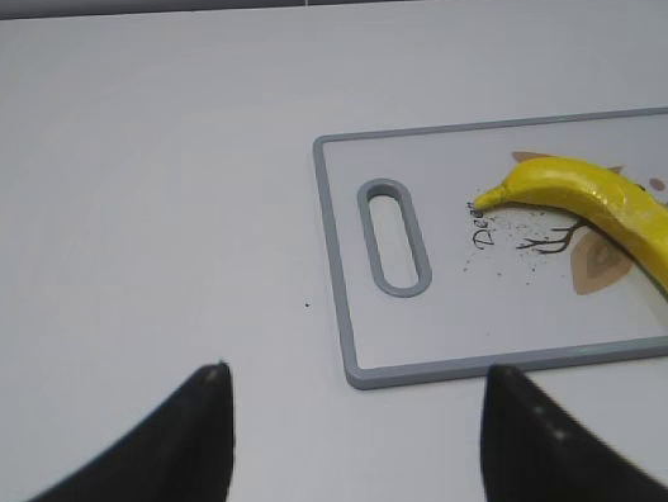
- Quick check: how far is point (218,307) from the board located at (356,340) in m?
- Approximately 0.094 m.
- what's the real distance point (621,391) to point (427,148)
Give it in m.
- Approximately 0.231 m.
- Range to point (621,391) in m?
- Approximately 0.366 m.
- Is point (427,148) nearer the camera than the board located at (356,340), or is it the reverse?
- The board located at (356,340).
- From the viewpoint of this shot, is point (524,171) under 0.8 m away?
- Yes.
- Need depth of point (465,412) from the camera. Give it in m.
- Approximately 0.359 m.
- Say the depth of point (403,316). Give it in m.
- Approximately 0.397 m.
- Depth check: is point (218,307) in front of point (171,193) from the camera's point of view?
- Yes.
